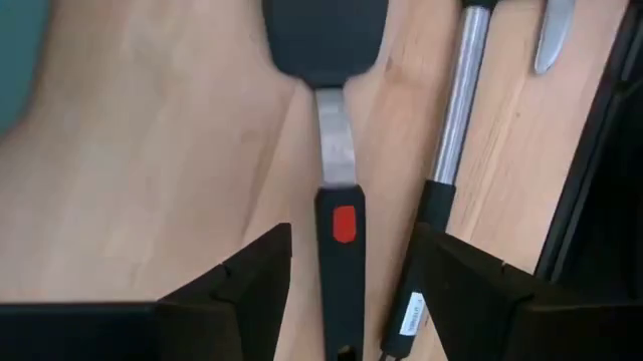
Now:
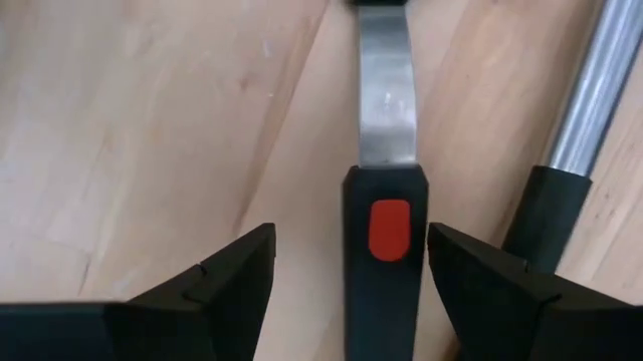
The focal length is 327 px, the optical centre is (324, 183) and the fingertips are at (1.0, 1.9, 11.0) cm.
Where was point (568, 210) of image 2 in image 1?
[445, 205]
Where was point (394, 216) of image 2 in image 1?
[347, 215]
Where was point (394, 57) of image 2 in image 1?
[338, 120]
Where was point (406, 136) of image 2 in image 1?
[350, 169]
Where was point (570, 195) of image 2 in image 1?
[445, 196]
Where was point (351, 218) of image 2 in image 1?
[320, 219]
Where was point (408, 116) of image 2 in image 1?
[350, 155]
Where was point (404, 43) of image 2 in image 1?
[345, 114]
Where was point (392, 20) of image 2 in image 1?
[335, 97]
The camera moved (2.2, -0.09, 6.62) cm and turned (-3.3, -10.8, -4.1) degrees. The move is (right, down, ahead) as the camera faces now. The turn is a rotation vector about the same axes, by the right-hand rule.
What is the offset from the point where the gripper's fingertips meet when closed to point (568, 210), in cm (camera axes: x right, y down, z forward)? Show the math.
Same point in image 1: (445, 205)
Lens distortion: small
With the camera's turn undone = (445, 205) rotated by (3.3, 10.8, 4.1) degrees = (519, 199)
Shift in x = 519 - 568 = -49 px
Pixels from centre = 519 - 324 = 195 px
Depth = (focal length * move right - pixels from centre * move ahead) / shift = (327 * 2.2 - 195 * 6.62) / (-49) = (719.4 - 1290.9) / (-49) = -571.5 / (-49) = 11.7 cm
Right of the camera ≈ 8.9 cm
Down from the camera ≈ 1.0 cm
From the fingertips = (right, down, depth) - fingertips = (8.9, 1.0, 11.7) - (1.0, 1.9, 11.0) = (7.9, -0.9, 0.7) cm
Between the fingers? no
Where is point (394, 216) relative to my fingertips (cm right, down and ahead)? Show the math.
Same point in image 1: (347, 215)
Lens distortion: small
With the camera's turn undone = (347, 215) rotated by (3.3, 10.8, 4.1) degrees = (408, 201)
Shift in y = 201 - 216 = -15 px
Pixels from centre = 201 - 183 = 18 px
Depth = (focal length * move down - pixels from centre * move ahead) / shift = (327 * (-0.09) - 18 * 6.62) / (-15) = (-29.43 - 119.16) / (-15) = -148.59 / (-15) = 9.9 cm
Right of the camera = (x - centre x) * depth / focal length = (394 - 324) * 9.9 / 327 = 2.1 cm
Down from the camera = (y - centre y) * depth / focal length = (216 - 183) * 9.9 / 327 = 1.0 cm
From the fingertips = (right, down, depth) - fingertips = (2.1, 1.0, 9.9) - (1.0, 1.9, 11.0) = (1.1, -0.9, -1.1) cm
Between the fingers? maybe
